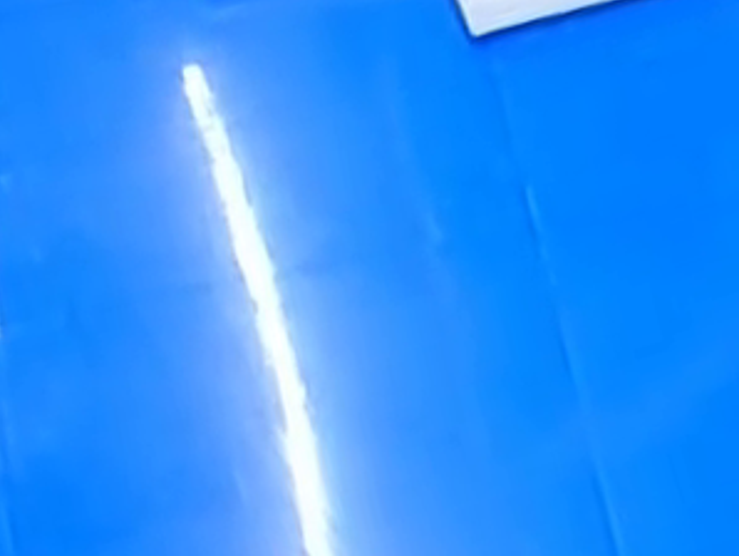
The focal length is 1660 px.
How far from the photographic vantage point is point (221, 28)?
0.925 feet

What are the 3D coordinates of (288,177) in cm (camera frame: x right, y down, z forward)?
(-1.3, -1.6, 27.2)

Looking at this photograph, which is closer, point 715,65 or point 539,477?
point 539,477

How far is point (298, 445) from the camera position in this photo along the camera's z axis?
25.1cm

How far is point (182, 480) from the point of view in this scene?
0.816 ft

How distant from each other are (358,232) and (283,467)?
43 millimetres

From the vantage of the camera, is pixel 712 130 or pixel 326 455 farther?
pixel 712 130

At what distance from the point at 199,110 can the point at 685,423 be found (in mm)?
94

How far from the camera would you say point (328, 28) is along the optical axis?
0.287 meters

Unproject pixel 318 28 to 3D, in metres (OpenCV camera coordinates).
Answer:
(-0.009, -0.043, 0.287)

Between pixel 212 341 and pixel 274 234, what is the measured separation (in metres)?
0.021

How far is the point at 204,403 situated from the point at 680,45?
0.335 feet

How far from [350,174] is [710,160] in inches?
2.35

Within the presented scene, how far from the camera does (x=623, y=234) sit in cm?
27.2

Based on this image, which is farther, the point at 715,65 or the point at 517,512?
the point at 715,65

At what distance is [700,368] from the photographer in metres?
0.262

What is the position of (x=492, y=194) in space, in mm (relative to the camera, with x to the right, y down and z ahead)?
(20, -14, 274)

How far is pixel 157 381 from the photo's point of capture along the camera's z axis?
25.5 cm

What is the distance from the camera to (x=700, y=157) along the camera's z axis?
27.7 centimetres

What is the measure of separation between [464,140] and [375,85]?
18 millimetres

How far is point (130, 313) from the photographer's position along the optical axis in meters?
0.259
